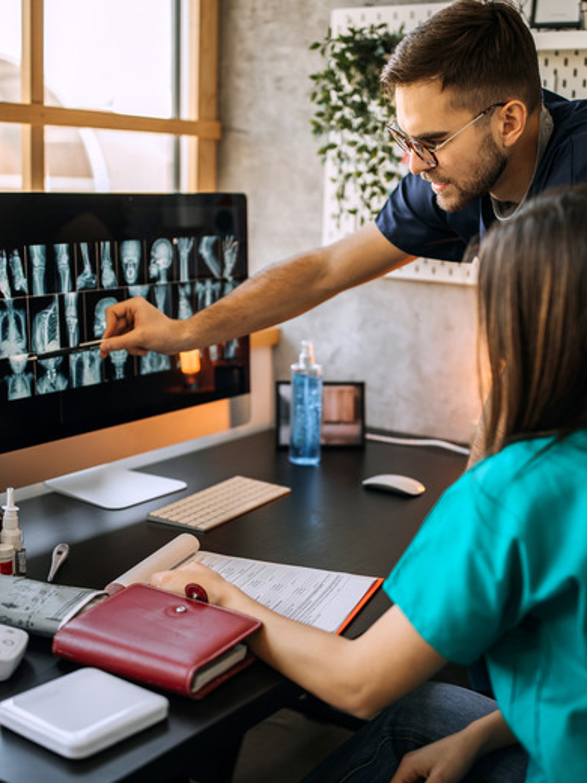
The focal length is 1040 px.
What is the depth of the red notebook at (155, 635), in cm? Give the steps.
Edge pixels: (78, 615), (247, 665)
Actual size ≈ 21.2 cm
Size in the image = √((247 - 78)² + (665 - 615)²) = 176 px
Depth = focal length · actual size / size in the image = 1040 · 21.2 / 176 = 125.3 cm
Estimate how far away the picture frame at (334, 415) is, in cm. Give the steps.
Edge pixels: (275, 415), (365, 415)
Actual size ≈ 20.7 cm
Size in the image = 365 - 275 = 90 px
Depth = focal length · actual size / size in the image = 1040 · 20.7 / 90 = 239.2 cm
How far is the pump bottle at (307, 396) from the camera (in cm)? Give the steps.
Edge pixels: (307, 342), (304, 465)
Actual size ≈ 27.0 cm
Size in the image = √((307 - 304)² + (465 - 342)²) = 123 px
Depth = focal length · actual size / size in the image = 1040 · 27.0 / 123 = 228.3 cm
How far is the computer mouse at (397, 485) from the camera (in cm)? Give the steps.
Edge pixels: (362, 480), (425, 492)
Actual size ≈ 12.7 cm
Size in the image = √((425 - 362)² + (492 - 480)²) = 64 px
Depth = focal length · actual size / size in the image = 1040 · 12.7 / 64 = 206.4 cm
